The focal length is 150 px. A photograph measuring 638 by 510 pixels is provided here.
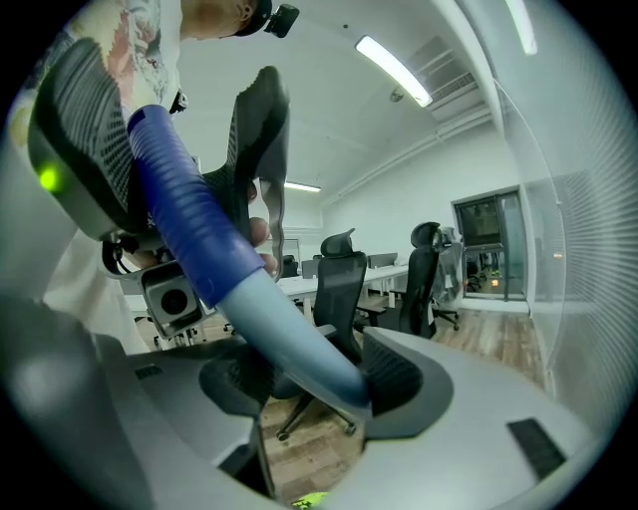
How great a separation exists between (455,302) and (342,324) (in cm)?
185.6

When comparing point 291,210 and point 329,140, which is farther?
point 291,210

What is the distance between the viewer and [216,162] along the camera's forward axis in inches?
122.77

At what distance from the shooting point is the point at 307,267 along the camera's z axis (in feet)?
7.02

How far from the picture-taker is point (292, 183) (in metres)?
3.65

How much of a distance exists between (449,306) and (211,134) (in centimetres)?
534.2

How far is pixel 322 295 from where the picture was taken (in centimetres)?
117.6

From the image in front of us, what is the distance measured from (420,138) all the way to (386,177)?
1.24 m

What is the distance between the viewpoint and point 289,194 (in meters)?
5.11

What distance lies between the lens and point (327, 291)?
1126 mm

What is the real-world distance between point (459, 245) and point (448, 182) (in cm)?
153.2

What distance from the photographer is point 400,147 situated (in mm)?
2930

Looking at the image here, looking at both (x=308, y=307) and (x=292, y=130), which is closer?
(x=308, y=307)

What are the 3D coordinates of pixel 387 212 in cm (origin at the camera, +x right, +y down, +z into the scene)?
(164.5, -104.6, 347.3)

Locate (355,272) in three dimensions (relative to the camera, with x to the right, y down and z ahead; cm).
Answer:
(20.9, 10.8, 89.3)

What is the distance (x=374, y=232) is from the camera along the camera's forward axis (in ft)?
12.68

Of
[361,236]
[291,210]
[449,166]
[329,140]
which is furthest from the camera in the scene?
[291,210]

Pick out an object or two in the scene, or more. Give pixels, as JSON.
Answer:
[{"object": "pale shaft", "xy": [290, 328]}]
